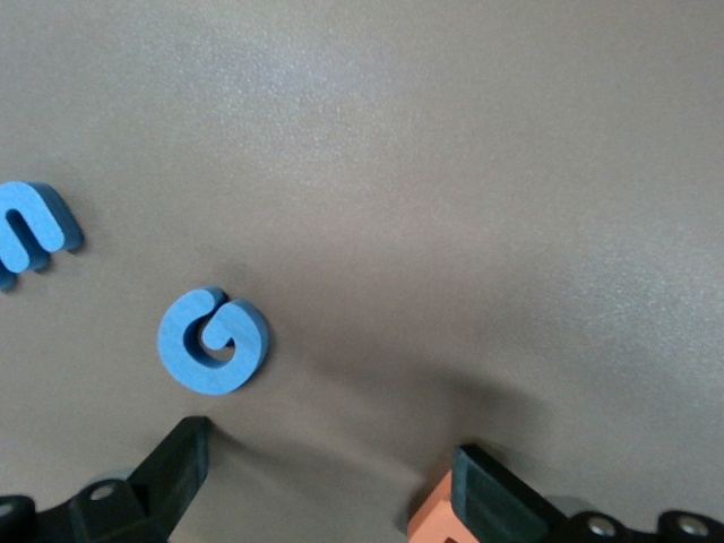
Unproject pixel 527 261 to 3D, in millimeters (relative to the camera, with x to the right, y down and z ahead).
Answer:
(47, -4, 128)

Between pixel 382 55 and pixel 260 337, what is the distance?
8.7 centimetres

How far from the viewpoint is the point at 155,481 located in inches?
4.54

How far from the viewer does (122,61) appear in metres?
0.13

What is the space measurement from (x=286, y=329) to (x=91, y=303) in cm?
6.4

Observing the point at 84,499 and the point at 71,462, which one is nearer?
the point at 84,499

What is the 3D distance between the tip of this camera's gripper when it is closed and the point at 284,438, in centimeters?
2.9

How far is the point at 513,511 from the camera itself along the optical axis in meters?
0.10

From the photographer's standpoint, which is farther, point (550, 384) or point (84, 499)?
point (550, 384)

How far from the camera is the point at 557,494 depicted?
139 millimetres

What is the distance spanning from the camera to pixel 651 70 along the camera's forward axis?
0.12 meters

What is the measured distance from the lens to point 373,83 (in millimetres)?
123

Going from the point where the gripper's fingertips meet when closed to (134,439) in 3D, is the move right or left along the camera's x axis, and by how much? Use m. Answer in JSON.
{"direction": "left", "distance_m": 0.067}

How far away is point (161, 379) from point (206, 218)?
5.5 centimetres

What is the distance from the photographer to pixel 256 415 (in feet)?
0.46

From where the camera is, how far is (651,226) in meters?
0.12

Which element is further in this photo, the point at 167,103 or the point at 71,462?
the point at 71,462

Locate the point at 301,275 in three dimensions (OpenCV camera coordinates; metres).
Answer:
(-0.019, 0.000, 0.133)

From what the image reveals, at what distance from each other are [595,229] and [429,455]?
0.279 feet

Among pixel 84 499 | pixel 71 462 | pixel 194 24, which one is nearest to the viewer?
pixel 84 499

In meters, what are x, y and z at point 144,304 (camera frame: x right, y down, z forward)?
(-0.070, 0.009, 0.138)

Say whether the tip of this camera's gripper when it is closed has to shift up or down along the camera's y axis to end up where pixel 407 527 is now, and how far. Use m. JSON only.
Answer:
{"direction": "down", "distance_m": 0.020}

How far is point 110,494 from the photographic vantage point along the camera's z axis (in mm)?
103

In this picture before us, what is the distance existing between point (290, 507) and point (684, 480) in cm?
12.6

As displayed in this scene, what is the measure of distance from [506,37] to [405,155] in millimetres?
41

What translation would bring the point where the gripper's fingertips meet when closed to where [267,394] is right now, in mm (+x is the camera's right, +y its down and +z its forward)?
(-21, -25, -25)

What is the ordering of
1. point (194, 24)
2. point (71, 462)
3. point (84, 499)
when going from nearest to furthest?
1. point (84, 499)
2. point (194, 24)
3. point (71, 462)
